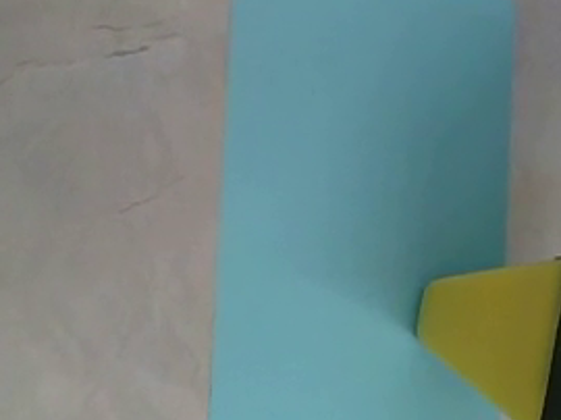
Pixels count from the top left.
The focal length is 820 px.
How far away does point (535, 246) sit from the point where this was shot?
roughly 0.278 m
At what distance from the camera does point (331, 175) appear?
roughly 0.190 m
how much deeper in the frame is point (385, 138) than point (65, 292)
roughly 0.071 m
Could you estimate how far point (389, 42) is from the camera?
roughly 0.205 m
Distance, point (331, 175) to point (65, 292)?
roughly 0.076 m
